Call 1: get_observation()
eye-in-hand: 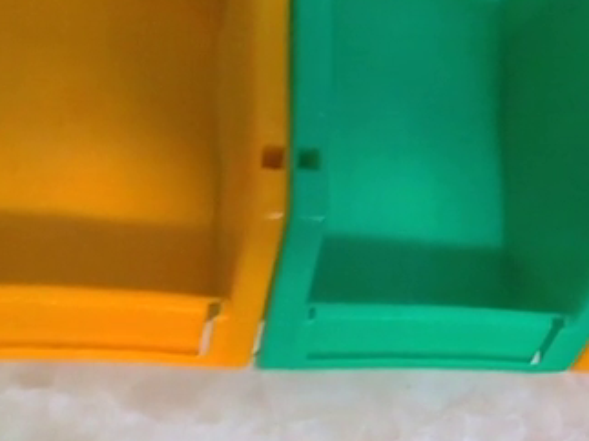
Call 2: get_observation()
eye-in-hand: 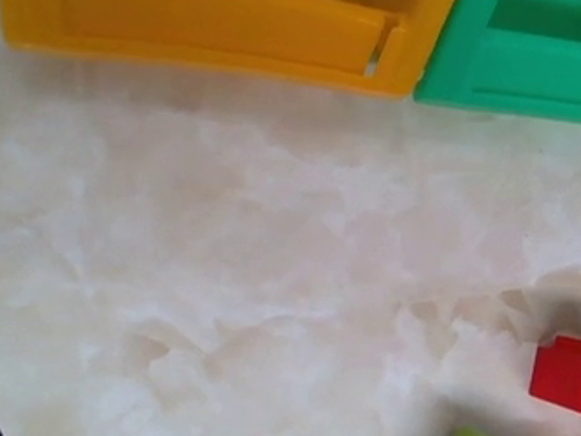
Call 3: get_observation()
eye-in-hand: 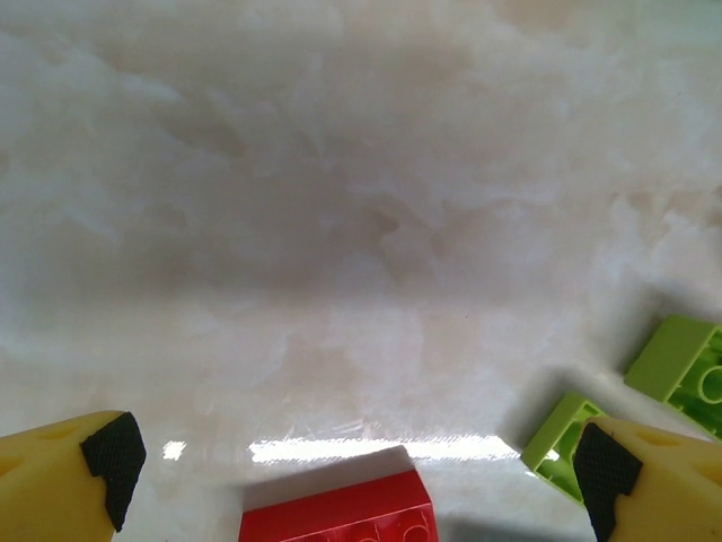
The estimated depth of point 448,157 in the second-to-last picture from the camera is 9.9 in.
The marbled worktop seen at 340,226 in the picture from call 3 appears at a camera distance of 5.8 in.
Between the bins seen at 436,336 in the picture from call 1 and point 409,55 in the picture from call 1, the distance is 5.1 in.
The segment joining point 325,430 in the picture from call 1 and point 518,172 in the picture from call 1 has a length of 5.3 in.
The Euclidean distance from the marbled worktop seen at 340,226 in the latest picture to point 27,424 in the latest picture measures 4.7 in.
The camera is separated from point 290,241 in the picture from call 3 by 5.8 in.
